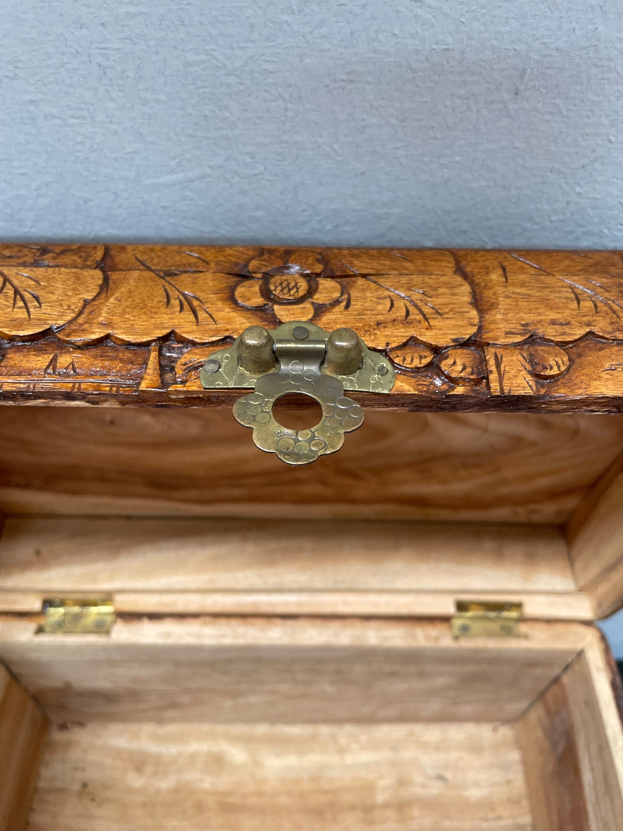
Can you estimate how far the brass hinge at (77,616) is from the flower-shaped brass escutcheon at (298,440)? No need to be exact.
About 12 cm.
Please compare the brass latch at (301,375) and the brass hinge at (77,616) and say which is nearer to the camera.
Looks like the brass latch.
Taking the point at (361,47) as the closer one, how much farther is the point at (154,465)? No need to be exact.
Just about 7 cm.
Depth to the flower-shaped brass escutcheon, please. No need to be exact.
Approximately 20 cm.
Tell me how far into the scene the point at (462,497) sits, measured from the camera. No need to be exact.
About 29 cm from the camera.
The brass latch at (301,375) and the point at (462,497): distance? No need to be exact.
~11 cm
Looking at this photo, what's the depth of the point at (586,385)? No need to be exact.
Roughly 21 cm from the viewpoint.
